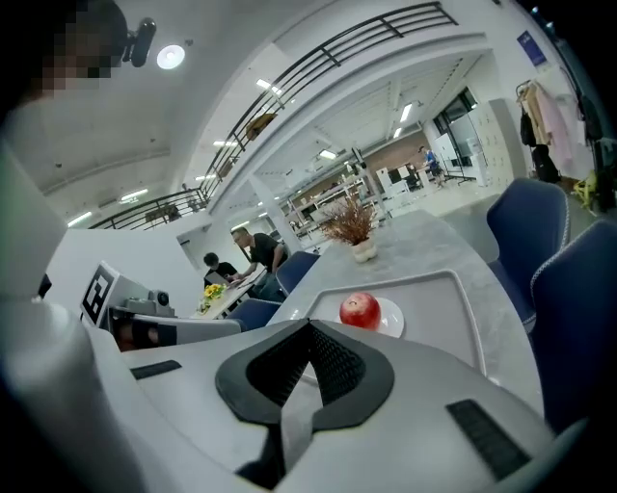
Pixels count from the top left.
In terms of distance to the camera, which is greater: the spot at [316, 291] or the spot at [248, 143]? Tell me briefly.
My answer is the spot at [248, 143].
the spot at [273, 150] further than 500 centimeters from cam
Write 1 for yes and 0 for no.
0
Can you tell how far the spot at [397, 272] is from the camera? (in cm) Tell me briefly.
It's about 39 centimeters away.
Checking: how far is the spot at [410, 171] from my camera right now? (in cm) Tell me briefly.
Roughly 403 centimeters.
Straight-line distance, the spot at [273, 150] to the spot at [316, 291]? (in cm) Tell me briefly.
Somewhere around 289 centimeters.
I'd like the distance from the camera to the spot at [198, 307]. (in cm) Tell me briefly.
Maybe 103 centimeters.
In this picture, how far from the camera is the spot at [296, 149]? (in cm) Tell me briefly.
Somewhere near 318 centimeters.
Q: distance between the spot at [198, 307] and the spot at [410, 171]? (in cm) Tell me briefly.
Around 617 centimeters.
